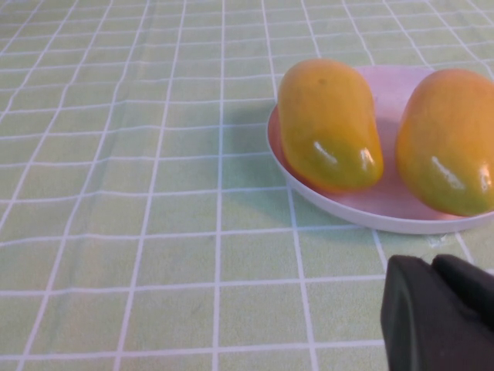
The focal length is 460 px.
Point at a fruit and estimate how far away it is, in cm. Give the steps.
Pixel: (328, 131)
Opposite edges: (280, 133), (374, 118)
Apparent size = sqrt((374 - 280)**2 + (133 - 118)**2) = 95 px
Real size ~ 6.1 cm
Depth = focal length * real size / apparent size = 460 * 6.1 / 95 = 29.5 cm
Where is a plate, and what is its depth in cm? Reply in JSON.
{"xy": [387, 208], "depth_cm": 29.5}
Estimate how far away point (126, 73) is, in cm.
45.5
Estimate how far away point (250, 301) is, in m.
0.253
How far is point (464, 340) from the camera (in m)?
0.074
